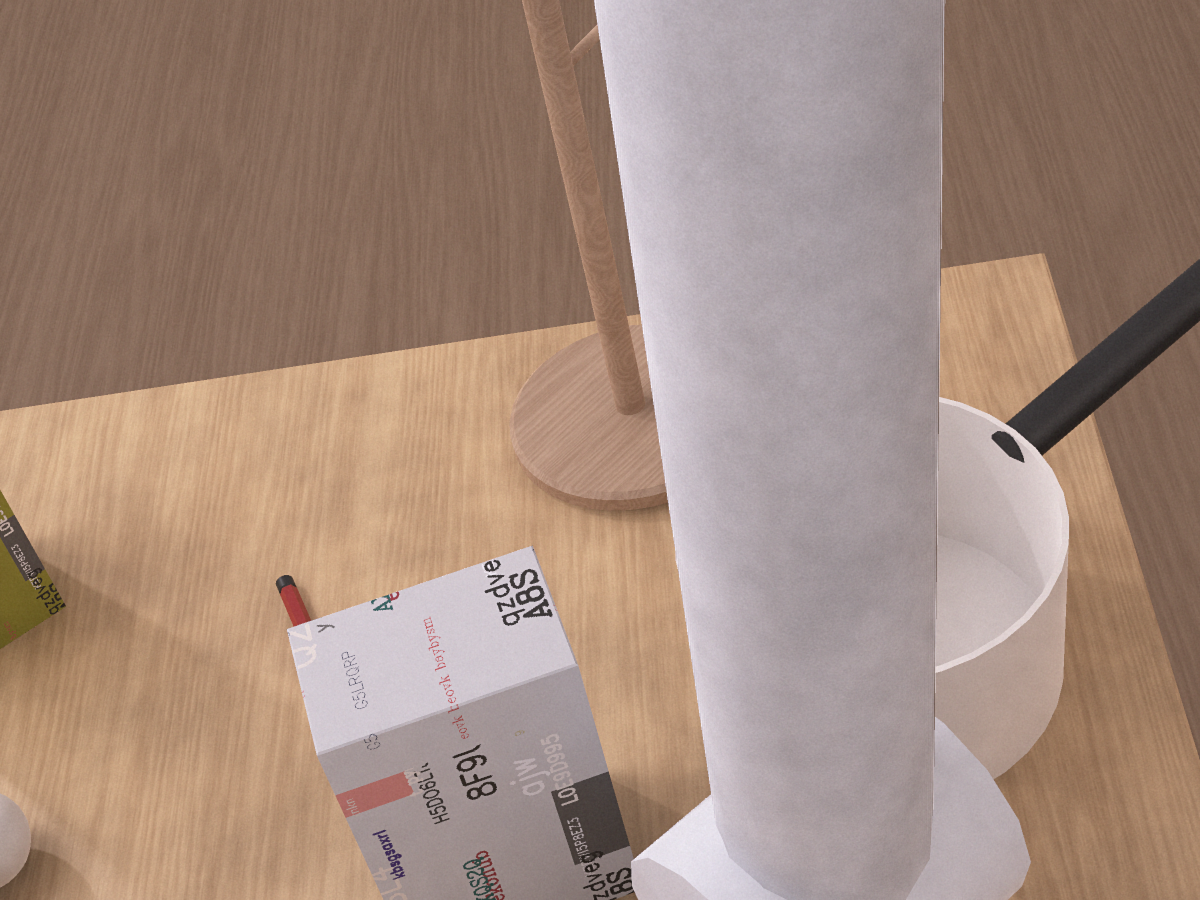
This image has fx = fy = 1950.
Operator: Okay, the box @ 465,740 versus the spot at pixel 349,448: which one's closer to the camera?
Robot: box @ 465,740
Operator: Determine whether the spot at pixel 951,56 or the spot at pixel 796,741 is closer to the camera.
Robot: spot at pixel 796,741
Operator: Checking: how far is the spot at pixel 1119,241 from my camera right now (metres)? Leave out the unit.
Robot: 2.05
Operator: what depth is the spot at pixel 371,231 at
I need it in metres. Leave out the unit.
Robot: 2.28
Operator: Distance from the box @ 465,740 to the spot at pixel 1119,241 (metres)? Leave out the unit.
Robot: 1.47
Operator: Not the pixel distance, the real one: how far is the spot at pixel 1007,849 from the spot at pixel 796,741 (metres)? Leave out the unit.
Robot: 0.15
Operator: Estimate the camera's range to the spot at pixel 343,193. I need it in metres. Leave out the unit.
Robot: 2.34
